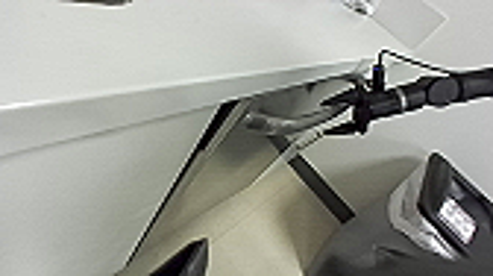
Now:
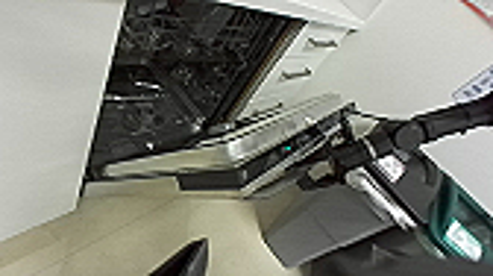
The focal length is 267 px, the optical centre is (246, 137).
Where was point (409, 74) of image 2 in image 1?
hidden
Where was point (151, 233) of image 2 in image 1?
hidden
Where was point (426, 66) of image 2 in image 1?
hidden
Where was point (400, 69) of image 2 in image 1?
hidden
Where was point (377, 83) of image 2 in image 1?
hidden
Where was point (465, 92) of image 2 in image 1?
out of view
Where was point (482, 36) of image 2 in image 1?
out of view
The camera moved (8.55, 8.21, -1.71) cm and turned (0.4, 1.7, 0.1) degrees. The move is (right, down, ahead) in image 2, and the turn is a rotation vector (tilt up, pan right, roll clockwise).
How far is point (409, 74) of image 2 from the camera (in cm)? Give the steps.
Same point in image 1: hidden, so can't triangulate
Depth by eye ≈ 117.8 cm
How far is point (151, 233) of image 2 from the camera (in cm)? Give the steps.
Same point in image 1: hidden, so can't triangulate
Depth by eye ≈ 102.7 cm
